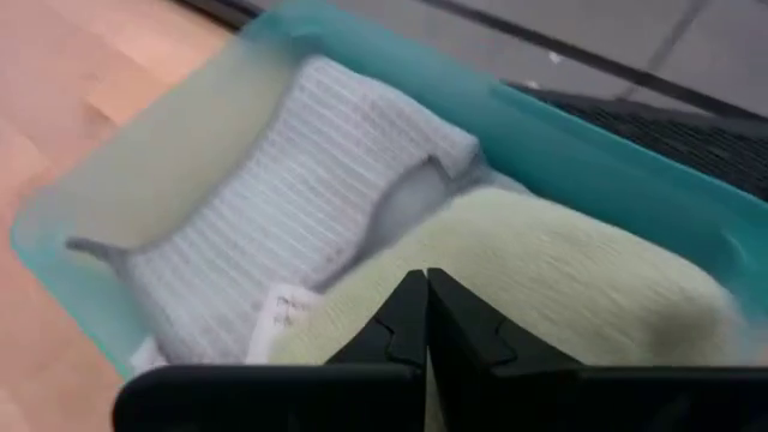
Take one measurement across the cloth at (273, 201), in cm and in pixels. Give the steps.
Real size ≈ 16.7 cm
Edge pixels: (146, 310), (401, 94)
Size in pixels = √((401 − 146)² + (310 − 94)²) = 334 px
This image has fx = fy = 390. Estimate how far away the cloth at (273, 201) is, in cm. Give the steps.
Depth = focal length × real size / size in pixels = 390 × 16.7 / 334 = 19.5 cm
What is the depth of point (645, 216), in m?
0.165
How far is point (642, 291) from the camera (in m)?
0.096
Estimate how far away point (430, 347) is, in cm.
9.0
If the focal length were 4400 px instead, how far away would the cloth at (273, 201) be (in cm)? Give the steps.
Depth = focal length × real size / size in pixels = 4400 × 16.7 / 334 = 220.0 cm
